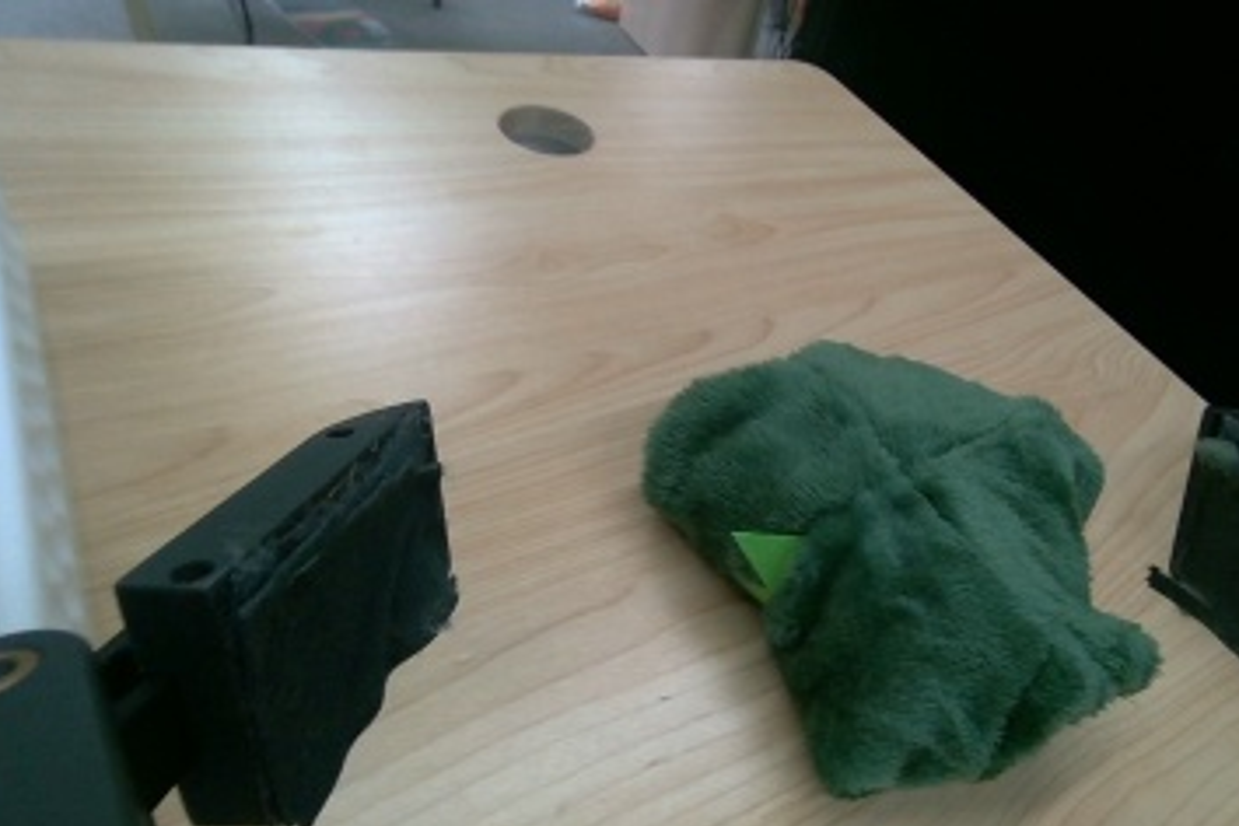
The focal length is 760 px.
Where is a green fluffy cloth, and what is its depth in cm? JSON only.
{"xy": [950, 652], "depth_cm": 18.7}
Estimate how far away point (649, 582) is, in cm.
23.5
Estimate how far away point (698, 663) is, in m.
0.221
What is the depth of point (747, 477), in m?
0.221
